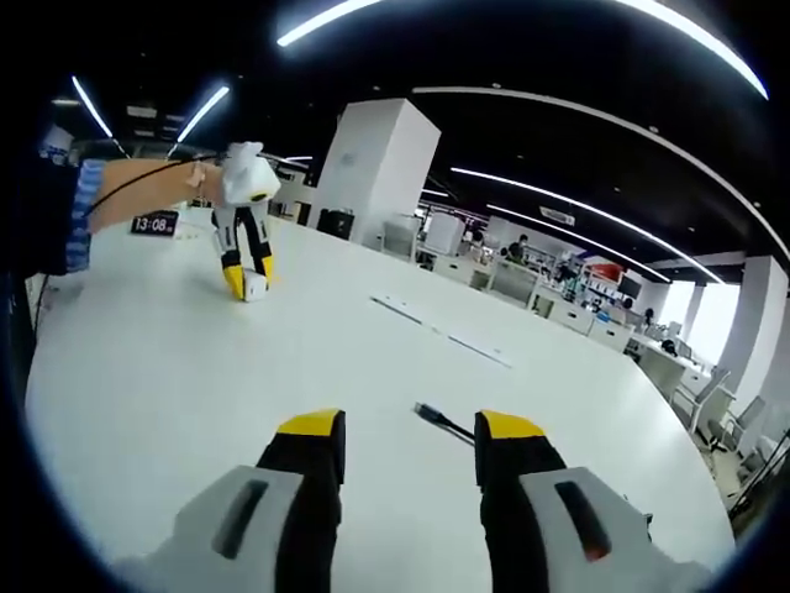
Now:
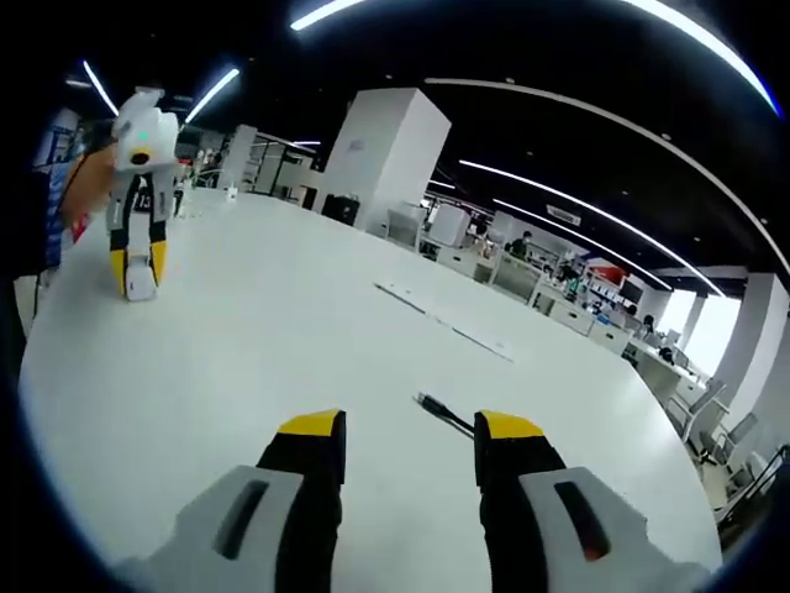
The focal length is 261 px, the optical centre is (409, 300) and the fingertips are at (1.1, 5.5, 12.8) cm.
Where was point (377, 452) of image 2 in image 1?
[376, 462]
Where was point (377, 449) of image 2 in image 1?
[376, 458]
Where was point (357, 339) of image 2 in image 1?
[354, 352]
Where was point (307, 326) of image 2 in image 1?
[306, 342]
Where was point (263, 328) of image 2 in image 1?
[262, 344]
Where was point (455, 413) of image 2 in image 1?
[452, 420]
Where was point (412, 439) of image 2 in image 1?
[411, 447]
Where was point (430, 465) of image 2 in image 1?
[428, 472]
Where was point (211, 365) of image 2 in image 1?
[213, 379]
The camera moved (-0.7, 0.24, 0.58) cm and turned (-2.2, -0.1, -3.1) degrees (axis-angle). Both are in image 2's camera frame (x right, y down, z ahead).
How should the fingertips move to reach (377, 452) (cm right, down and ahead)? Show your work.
Same point in image 1: (376, 462)
Lens distortion: too large to triangulate
Estimated depth: about 15.6 cm
Right of the camera: about -2.2 cm
Down from the camera: about 10.4 cm
Offset = (right, down, depth) - fingertips = (-2.2, 10.4, 15.6) - (1.1, 5.5, 12.8) = (-3.3, 4.9, 2.8) cm
If I closed now, would that point be between the fingertips? no
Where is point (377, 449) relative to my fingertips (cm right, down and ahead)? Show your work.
Same point in image 1: (376, 458)
Lens distortion: too large to triangulate
Estimated depth: about 15.9 cm
Right of the camera: about -2.2 cm
Down from the camera: about 10.3 cm
Offset = (right, down, depth) - fingertips = (-2.2, 10.3, 15.9) - (1.1, 5.5, 12.8) = (-3.3, 4.8, 3.1) cm
If I closed now, would that point be between the fingertips? no
